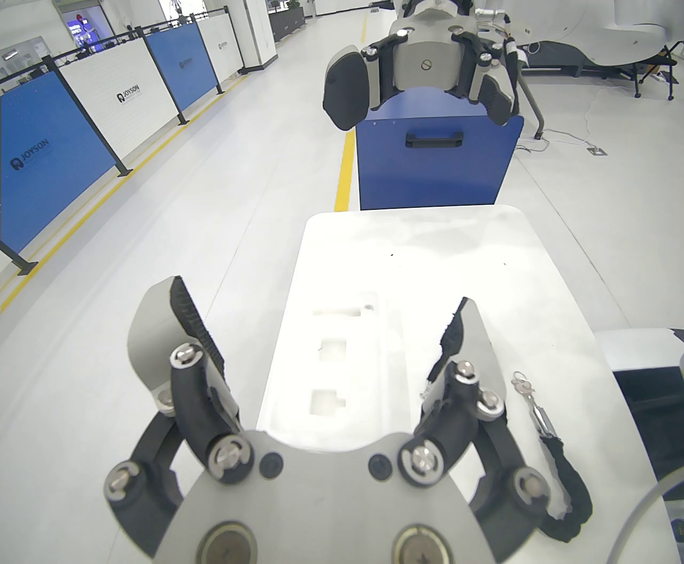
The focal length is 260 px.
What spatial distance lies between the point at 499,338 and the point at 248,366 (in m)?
0.996

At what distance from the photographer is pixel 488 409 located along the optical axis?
76mm

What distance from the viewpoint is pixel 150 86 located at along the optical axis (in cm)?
281.7

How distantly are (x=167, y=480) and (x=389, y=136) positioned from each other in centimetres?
76.9

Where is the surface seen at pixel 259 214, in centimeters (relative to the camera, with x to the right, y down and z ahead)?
(-49.4, -50.6, 183.3)

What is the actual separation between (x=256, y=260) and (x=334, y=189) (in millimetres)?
820

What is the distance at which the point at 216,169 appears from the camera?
2.366 metres

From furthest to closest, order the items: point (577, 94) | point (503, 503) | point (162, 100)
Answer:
point (162, 100) → point (577, 94) → point (503, 503)

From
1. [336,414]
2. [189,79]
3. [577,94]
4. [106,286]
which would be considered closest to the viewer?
[336,414]

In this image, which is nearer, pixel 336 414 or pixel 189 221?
pixel 336 414

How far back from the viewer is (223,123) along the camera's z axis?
10.216ft

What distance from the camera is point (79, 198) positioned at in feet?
7.603

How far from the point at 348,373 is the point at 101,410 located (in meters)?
1.324

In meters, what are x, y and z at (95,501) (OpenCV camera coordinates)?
(-0.886, 0.824, 0.866)

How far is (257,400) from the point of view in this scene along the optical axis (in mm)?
1042

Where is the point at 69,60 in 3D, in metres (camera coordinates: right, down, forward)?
(-2.530, -2.200, 2.151)

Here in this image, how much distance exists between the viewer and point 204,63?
3.607 meters

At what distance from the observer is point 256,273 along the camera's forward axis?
1485 mm

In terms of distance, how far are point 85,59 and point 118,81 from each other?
356 mm

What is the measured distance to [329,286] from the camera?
0.545 meters

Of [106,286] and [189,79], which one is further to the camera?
[189,79]

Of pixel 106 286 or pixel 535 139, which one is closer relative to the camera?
pixel 106 286

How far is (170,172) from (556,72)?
4645mm
